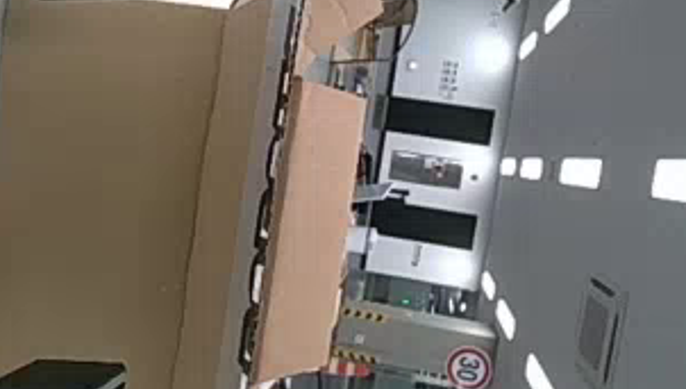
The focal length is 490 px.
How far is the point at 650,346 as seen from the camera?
318.7cm

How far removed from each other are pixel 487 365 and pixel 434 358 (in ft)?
11.186

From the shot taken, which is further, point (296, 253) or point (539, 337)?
point (539, 337)

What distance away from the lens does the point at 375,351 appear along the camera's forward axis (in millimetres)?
8302

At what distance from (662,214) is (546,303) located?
2624mm

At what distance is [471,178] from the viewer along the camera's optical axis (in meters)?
10.546

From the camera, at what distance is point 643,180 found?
12.041 ft

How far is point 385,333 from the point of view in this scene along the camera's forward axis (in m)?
8.276

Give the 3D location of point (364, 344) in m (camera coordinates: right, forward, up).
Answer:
(0.371, 8.339, -2.523)

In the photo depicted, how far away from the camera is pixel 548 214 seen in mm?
6216

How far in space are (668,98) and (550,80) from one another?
400.6 cm

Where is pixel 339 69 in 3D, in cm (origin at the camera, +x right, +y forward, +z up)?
(-3.1, 502.5, 128.7)

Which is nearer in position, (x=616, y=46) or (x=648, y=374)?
(x=648, y=374)

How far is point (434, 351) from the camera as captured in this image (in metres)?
8.115

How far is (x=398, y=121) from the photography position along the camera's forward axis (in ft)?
35.343

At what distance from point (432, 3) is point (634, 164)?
748.5 centimetres

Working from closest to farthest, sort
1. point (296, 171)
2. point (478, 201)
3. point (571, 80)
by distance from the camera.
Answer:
point (296, 171)
point (571, 80)
point (478, 201)
